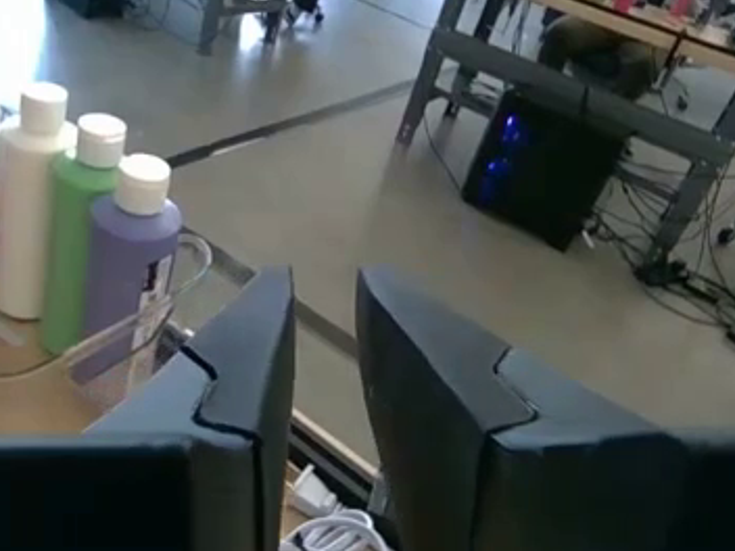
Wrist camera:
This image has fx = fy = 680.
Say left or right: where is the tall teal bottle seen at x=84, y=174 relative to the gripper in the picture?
left
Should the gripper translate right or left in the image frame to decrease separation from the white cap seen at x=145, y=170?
left
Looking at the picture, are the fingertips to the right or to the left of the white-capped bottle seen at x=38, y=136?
right
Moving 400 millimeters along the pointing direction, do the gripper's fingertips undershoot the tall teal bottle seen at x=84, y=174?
no
